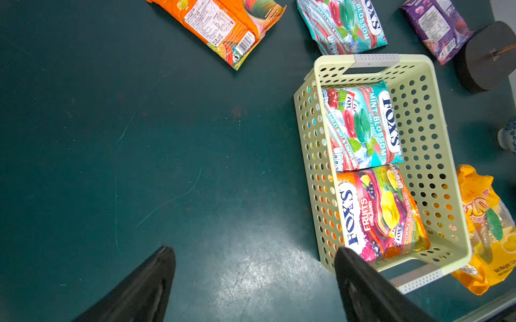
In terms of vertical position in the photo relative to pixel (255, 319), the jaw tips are further up.
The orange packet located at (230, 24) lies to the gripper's left.
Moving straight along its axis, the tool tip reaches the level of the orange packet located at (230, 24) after 10 inches.
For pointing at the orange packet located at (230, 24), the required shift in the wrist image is up.
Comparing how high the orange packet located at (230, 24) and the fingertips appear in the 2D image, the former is higher.
